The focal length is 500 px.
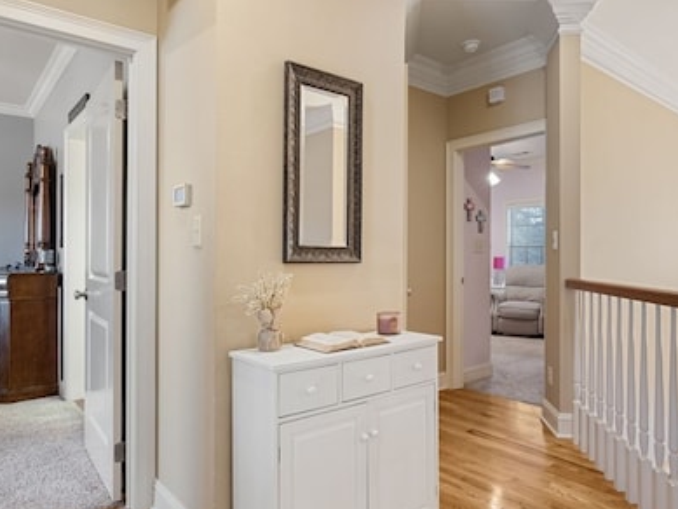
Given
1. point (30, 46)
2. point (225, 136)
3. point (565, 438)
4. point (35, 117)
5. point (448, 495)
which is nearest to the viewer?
point (225, 136)

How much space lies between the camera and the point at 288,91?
1.96 meters

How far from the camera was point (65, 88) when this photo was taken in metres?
4.01

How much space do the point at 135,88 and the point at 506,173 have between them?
8.17 m

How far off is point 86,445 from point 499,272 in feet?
25.6

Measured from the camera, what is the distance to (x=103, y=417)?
2492 millimetres

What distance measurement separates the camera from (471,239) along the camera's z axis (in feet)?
15.5

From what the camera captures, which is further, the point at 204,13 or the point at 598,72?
the point at 598,72

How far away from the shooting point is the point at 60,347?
399cm

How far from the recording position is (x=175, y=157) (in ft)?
6.86

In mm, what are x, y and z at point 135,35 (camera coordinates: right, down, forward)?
(-882, -949, 2198)

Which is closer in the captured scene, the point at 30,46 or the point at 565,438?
the point at 565,438

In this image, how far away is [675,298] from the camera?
1.96 meters

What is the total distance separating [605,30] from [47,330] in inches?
184

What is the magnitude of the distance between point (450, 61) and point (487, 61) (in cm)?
30

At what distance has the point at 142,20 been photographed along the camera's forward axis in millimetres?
2223

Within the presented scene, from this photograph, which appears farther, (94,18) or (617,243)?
(617,243)

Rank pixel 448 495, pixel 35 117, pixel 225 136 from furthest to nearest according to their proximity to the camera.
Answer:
1. pixel 35 117
2. pixel 448 495
3. pixel 225 136

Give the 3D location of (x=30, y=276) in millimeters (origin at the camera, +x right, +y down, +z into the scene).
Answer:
(-2332, 166, 3847)

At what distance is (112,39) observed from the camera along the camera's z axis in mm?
2149

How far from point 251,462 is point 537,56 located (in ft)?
11.1

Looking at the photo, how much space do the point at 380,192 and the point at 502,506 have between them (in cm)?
155

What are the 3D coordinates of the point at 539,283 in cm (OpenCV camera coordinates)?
(341, 49, 837)
